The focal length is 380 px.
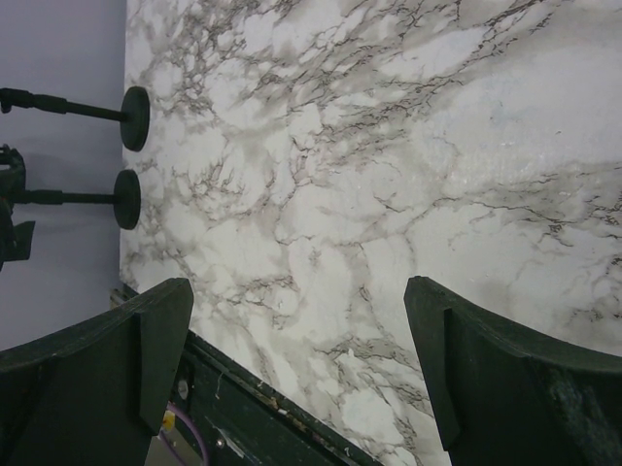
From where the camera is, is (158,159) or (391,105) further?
(158,159)

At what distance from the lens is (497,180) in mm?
218

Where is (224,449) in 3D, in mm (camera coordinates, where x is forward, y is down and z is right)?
(448, 255, -106)

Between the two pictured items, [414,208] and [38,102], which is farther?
[38,102]

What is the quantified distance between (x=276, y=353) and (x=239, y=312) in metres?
0.07

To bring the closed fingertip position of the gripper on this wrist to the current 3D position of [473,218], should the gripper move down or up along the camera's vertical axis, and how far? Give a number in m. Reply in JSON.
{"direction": "up", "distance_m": 0.029}

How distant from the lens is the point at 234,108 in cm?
42.5

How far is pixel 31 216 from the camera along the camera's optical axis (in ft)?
2.24

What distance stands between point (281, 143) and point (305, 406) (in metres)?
0.24

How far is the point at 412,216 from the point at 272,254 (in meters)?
0.16

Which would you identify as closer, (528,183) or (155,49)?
(528,183)

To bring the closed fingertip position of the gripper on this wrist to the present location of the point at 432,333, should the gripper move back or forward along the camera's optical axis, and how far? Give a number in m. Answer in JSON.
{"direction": "back", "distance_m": 0.031}

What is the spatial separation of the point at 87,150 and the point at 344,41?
62.1 centimetres

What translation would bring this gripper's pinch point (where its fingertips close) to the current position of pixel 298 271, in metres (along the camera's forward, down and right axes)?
(0.199, 0.013, -0.007)

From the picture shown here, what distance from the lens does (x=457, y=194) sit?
0.23 metres

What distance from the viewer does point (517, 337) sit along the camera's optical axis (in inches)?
3.26

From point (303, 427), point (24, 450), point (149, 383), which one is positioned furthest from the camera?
point (303, 427)

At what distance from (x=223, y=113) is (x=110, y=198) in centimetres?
35.1

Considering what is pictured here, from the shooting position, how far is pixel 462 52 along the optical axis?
23.1 centimetres

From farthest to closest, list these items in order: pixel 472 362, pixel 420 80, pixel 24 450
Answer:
pixel 420 80, pixel 472 362, pixel 24 450

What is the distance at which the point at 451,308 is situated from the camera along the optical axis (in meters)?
0.10

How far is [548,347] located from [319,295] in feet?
0.84

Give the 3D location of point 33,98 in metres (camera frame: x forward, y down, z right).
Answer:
(0.550, -0.200, -0.409)

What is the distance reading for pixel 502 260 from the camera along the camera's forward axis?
216mm

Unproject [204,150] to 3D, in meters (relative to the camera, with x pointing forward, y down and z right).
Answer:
(0.480, -0.106, -0.137)

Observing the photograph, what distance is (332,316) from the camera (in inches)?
12.46

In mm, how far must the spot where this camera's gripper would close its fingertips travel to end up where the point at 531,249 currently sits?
136
